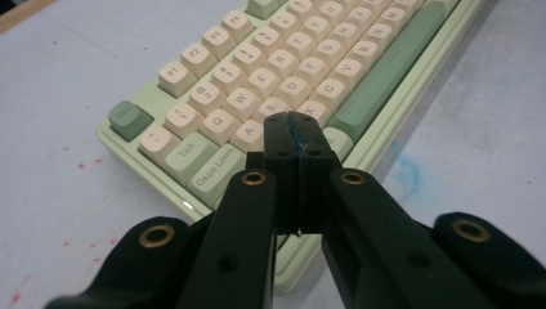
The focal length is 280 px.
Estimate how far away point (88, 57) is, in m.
0.255
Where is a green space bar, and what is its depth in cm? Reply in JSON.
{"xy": [353, 117], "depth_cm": 14.5}
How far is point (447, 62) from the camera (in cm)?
19.3
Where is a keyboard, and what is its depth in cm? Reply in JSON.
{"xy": [338, 61], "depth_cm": 17.2}
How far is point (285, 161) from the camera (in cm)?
8.2
